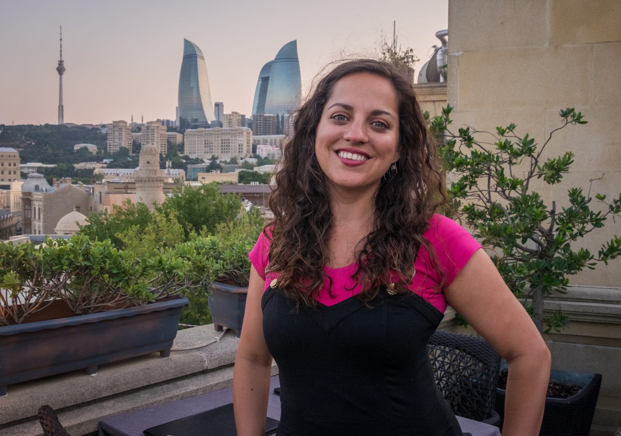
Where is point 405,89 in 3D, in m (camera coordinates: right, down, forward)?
(0.20, -0.26, 1.12)

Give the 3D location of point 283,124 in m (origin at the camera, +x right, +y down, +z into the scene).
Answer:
(-0.07, -0.24, 1.38)

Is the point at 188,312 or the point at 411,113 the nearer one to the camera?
the point at 411,113

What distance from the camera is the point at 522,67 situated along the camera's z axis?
2752mm

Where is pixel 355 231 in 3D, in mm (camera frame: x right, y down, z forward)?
(92, 28, 1106)

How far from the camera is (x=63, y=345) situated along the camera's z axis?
1488mm

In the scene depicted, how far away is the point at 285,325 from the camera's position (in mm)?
991

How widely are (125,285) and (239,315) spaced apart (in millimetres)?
506

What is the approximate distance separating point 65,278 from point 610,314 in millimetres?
2380

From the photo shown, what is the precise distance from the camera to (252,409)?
1139mm

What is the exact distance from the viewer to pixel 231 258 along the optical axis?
2.18 metres

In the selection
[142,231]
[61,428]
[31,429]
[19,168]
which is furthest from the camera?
[19,168]

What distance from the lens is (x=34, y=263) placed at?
156cm

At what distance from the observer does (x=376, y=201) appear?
1.13 meters

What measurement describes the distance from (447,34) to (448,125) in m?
1.20

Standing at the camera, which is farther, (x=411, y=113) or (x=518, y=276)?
(x=518, y=276)

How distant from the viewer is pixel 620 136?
2.63 meters

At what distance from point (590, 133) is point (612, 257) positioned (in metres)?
0.82

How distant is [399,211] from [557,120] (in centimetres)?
198

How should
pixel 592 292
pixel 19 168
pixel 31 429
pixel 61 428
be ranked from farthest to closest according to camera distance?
pixel 19 168, pixel 592 292, pixel 31 429, pixel 61 428

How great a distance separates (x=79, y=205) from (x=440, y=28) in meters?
58.4

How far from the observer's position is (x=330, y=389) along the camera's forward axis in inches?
37.7

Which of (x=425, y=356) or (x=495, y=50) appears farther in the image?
(x=495, y=50)
